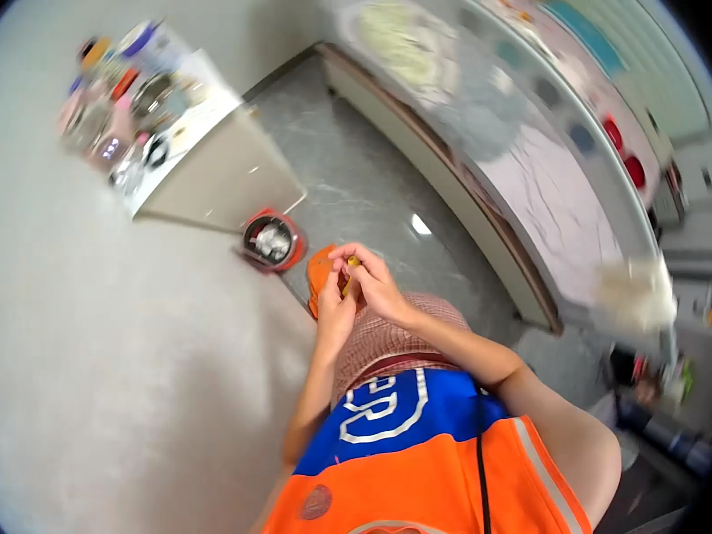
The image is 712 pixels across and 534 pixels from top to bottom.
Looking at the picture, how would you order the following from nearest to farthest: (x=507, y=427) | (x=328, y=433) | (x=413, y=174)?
(x=507, y=427)
(x=328, y=433)
(x=413, y=174)

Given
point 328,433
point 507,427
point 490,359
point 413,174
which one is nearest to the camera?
point 507,427

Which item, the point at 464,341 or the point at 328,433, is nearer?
the point at 328,433

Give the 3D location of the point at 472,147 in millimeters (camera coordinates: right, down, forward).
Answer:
(423, -423, 852)

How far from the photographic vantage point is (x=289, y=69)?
1302mm

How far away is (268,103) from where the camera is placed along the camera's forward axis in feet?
4.616

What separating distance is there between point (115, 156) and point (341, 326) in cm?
75.5

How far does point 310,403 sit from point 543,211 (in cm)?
102.9

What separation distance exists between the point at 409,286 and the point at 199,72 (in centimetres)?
127.1

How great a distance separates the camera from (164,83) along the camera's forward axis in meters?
0.451

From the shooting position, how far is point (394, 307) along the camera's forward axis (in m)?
0.362

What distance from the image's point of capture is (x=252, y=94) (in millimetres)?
1371

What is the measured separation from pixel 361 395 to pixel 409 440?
0.142m

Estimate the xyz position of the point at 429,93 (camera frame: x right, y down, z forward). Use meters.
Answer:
(0.281, -0.637, 0.842)

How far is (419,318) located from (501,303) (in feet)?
4.300

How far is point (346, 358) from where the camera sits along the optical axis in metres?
0.655

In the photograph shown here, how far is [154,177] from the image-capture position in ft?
1.707

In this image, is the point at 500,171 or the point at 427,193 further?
the point at 427,193

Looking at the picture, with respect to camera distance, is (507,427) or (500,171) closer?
(507,427)

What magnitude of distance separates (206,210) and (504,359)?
95.8 cm

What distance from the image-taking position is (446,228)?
1.384 metres

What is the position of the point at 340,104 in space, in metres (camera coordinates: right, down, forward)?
(-0.082, -0.982, 1.453)

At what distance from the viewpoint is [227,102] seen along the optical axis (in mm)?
507
